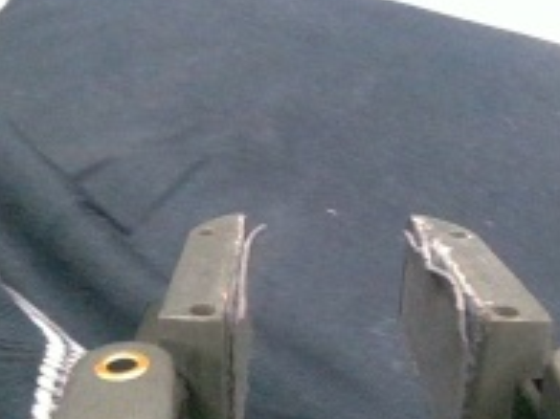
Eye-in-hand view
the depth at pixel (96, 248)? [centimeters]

19.4 centimeters.

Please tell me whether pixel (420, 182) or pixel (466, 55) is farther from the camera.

Pixel (466, 55).

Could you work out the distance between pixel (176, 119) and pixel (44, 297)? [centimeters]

11.4 centimeters.

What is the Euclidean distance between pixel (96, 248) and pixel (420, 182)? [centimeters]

12.5 centimeters.

